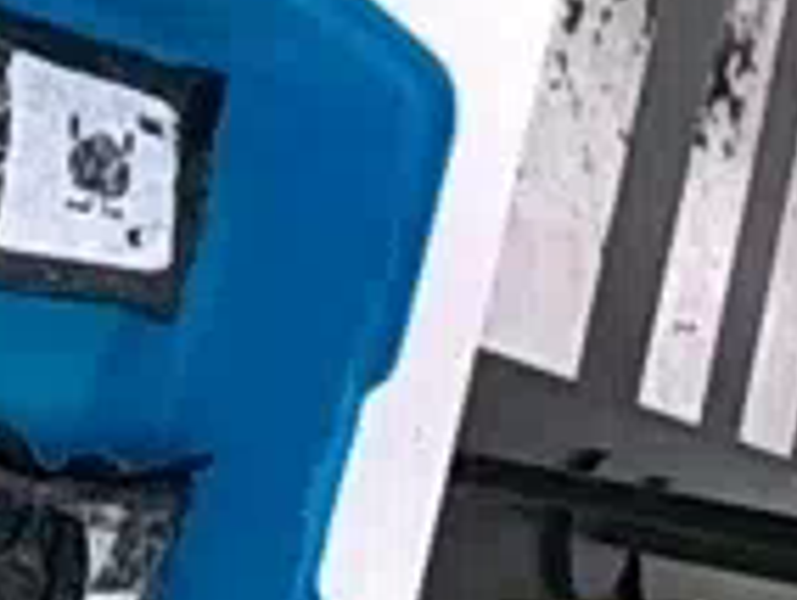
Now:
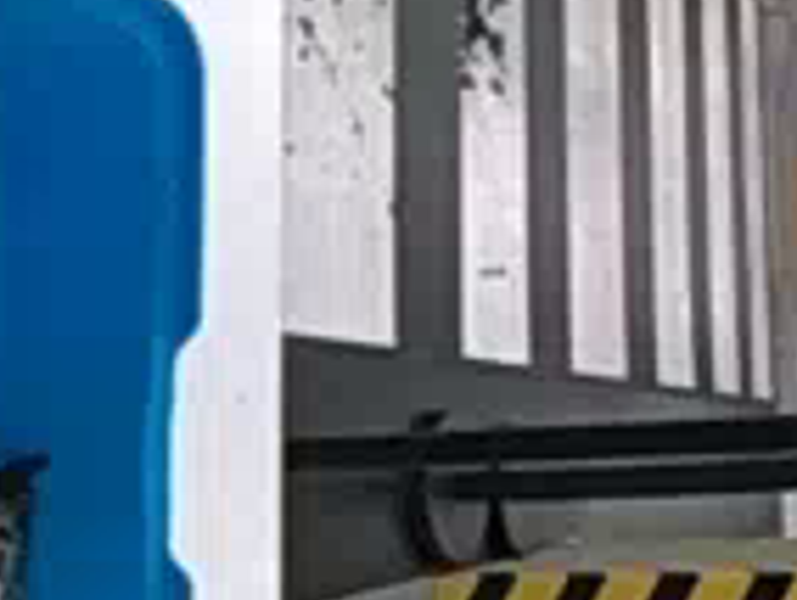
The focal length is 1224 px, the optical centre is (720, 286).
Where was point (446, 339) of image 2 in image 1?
[625, 383]
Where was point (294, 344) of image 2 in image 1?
[485, 359]
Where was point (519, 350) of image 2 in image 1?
[692, 408]
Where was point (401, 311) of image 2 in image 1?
[589, 347]
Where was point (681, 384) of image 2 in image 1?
out of view
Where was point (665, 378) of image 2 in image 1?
out of view
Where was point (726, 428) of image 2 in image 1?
out of view
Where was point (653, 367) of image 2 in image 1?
out of view
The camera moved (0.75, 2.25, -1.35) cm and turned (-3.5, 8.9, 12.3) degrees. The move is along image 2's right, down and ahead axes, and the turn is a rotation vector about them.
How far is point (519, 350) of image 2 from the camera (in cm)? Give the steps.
Match in image 1: (692, 408)
Lens distortion: small
With the camera's turn undone = (692, 408) rotated by (3.5, -8.9, -12.3) degrees = (521, 358)
Shift in y = 358 − 350 = 8 px, too small to triangulate
Depth ≈ 299.5 cm
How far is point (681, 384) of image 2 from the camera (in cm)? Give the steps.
Match in image 1: out of view, so can't triangulate
Depth ≈ 461.0 cm
